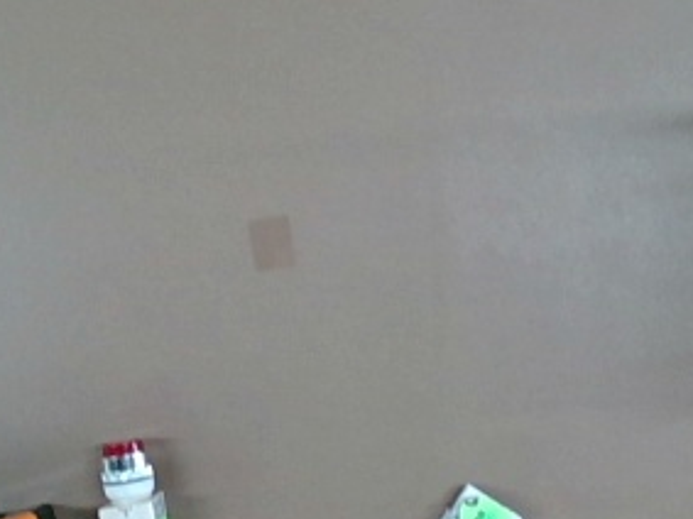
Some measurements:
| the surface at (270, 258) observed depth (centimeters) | 55.9 |
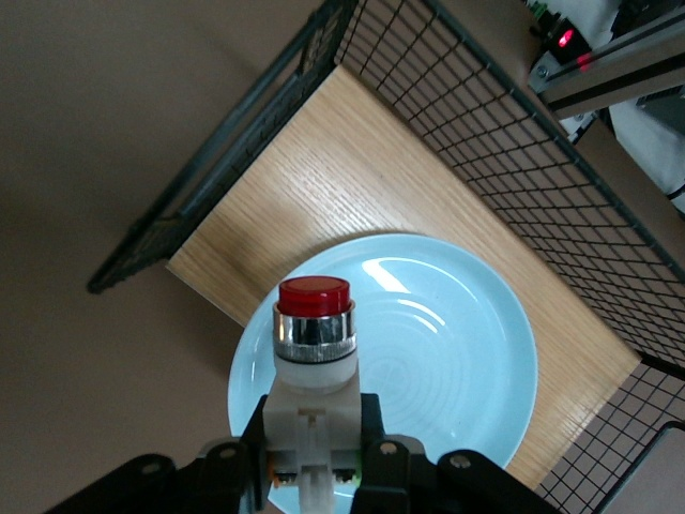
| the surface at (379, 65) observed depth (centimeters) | 39.0 |
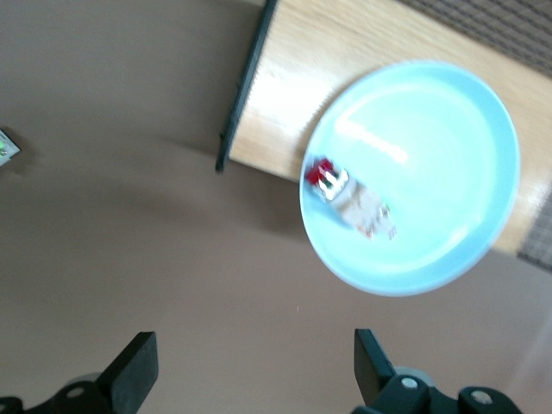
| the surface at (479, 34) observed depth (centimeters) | 27.6 |
